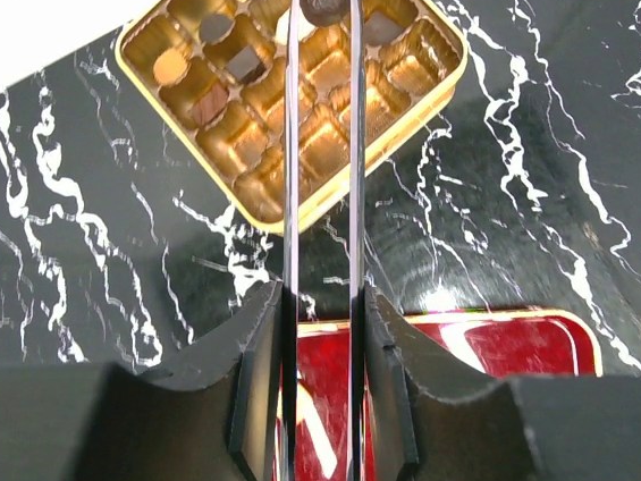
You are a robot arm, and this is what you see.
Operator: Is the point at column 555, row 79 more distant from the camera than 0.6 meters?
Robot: No
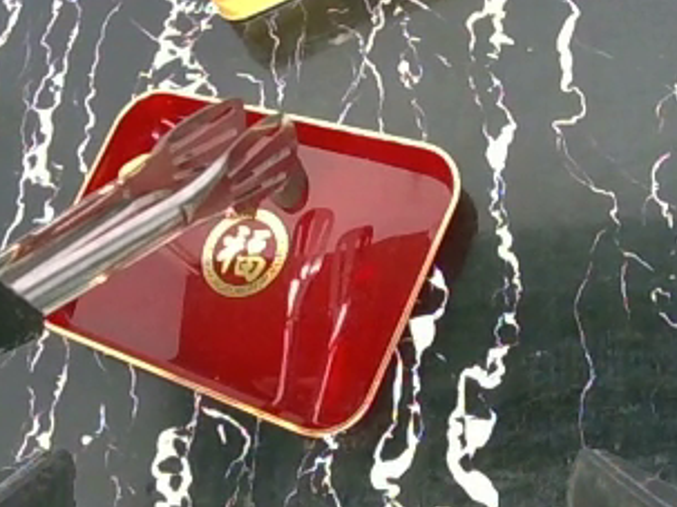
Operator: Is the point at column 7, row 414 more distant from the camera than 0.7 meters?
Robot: No
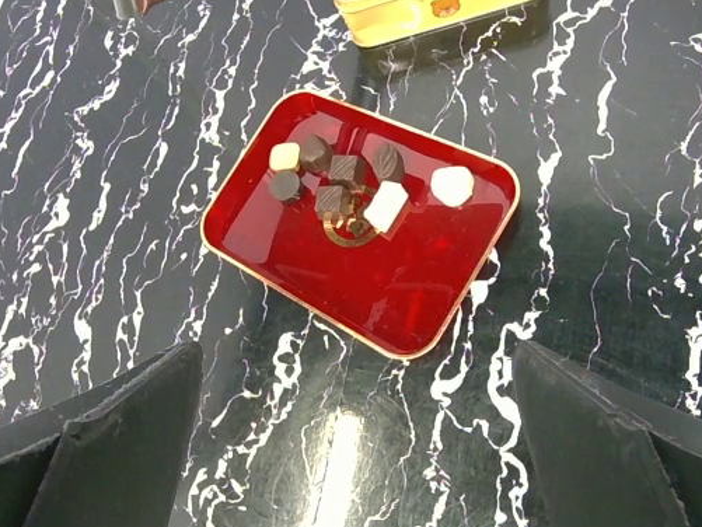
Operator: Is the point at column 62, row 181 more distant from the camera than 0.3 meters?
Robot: Yes
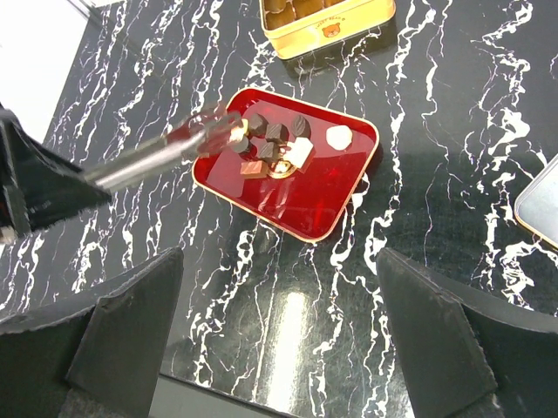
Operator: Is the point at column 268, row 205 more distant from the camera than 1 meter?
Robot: No
